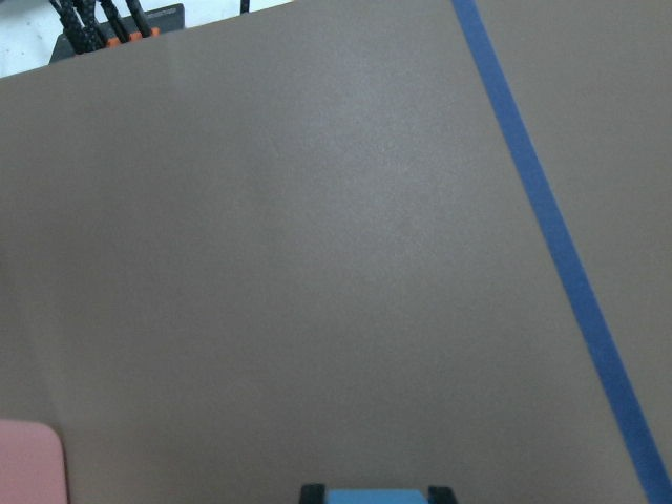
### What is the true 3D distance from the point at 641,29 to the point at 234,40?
18.8 centimeters

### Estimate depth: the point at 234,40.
23.2 centimeters

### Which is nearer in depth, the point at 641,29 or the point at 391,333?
the point at 391,333

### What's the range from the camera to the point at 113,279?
19.9 centimeters

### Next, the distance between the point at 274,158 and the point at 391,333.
9.0 centimeters

